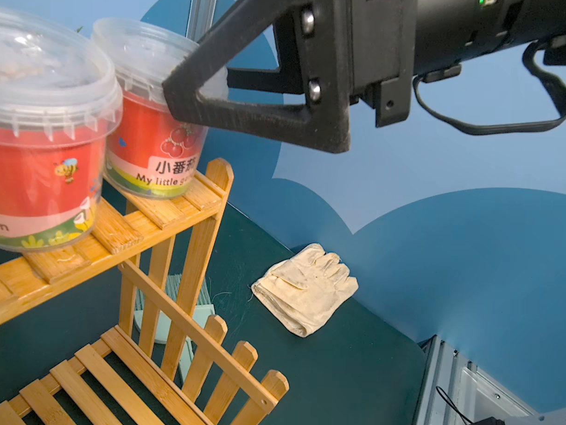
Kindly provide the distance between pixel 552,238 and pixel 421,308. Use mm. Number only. 225
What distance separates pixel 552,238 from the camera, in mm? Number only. 519
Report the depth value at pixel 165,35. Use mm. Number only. 177
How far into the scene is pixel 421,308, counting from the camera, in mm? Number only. 630
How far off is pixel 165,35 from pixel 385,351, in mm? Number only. 548
